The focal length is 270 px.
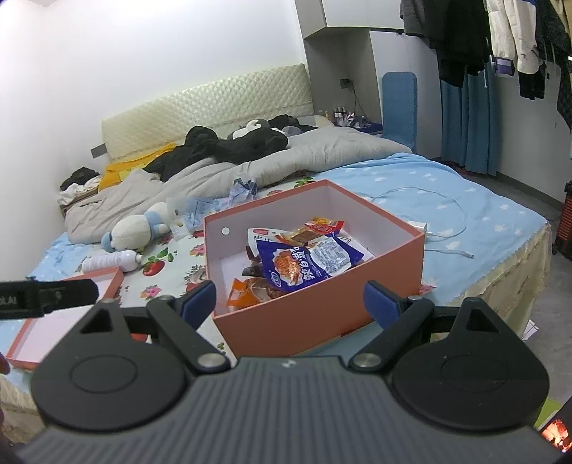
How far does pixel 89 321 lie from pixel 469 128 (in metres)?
2.528

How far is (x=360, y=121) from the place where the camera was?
2085mm

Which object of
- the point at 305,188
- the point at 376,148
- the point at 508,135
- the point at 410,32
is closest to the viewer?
the point at 305,188

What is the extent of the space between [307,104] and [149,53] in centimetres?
147.4

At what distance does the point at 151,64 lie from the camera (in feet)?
5.657

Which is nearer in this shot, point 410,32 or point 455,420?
point 455,420

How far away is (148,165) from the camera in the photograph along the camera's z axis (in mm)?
1405

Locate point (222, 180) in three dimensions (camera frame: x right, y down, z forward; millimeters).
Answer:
(-246, -150, 935)

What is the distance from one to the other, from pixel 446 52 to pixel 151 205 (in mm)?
1577

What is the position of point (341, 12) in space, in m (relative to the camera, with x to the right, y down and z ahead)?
(0.367, -1.516, 1.458)

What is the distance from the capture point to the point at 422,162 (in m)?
0.927

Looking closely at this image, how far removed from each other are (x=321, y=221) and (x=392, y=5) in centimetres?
206.2

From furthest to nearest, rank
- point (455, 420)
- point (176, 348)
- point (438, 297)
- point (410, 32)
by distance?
point (410, 32) → point (438, 297) → point (176, 348) → point (455, 420)

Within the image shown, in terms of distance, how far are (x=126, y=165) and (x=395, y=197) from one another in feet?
6.438

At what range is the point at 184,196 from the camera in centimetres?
87.2

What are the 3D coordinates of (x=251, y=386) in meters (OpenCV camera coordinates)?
(-0.008, 0.034, 0.048)

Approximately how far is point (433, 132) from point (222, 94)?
1.915 metres

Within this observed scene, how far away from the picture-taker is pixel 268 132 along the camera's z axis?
1213 millimetres

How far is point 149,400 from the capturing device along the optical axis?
0.126 ft

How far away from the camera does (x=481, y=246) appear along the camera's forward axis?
0.460m

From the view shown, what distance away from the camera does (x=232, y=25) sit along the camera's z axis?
69.54 inches

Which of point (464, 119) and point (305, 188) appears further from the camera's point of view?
point (464, 119)

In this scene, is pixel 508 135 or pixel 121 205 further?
pixel 508 135
